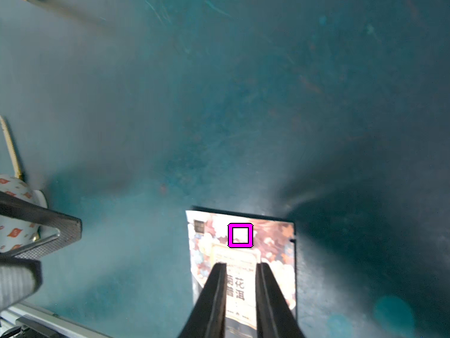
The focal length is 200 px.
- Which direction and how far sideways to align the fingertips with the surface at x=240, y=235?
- Roughly 2 mm right for the surface at x=240, y=235.
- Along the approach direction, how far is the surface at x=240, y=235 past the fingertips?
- Approximately 33 mm.
